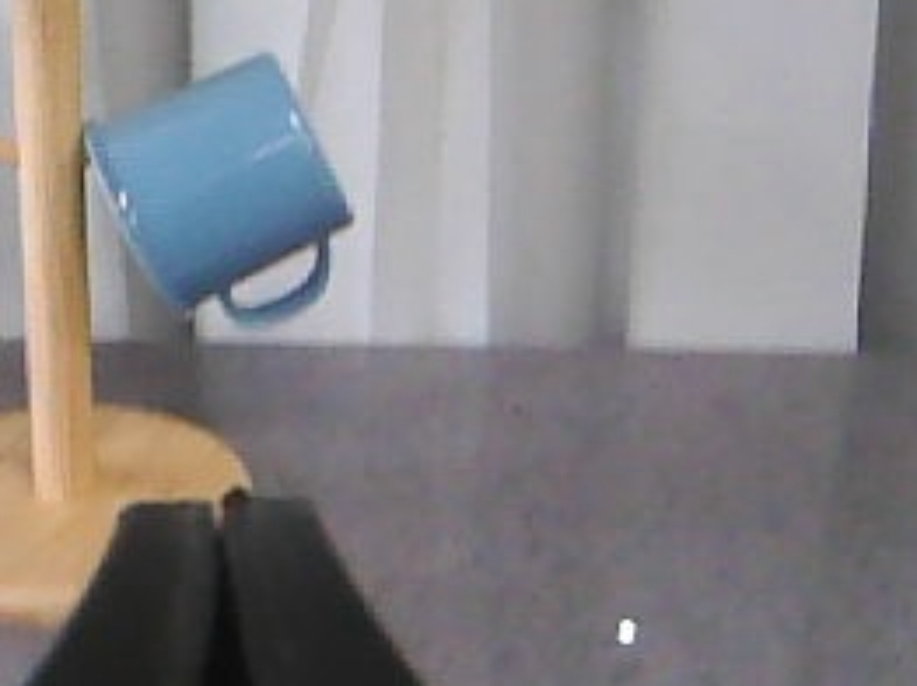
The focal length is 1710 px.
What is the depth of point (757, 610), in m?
0.551
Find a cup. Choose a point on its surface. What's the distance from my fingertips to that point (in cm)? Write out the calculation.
Where the fingertips would meet: pixel (247, 678), depth ≈ 11.7 cm
Cup: pixel (218, 187), depth ≈ 53.6 cm
Forward = object depth − fingertip depth = 53.6 − 11.7 = 41.9 cm
Right of the fingertips ≈ -0.6 cm
Down from the fingertips ≈ -4.0 cm
Straight-line distance = √(forward² + right² + down²) = √(41.9² + (-0.6)² + (-4.0)²) = 42.1 cm
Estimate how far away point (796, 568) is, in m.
0.572
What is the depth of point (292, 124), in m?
0.541
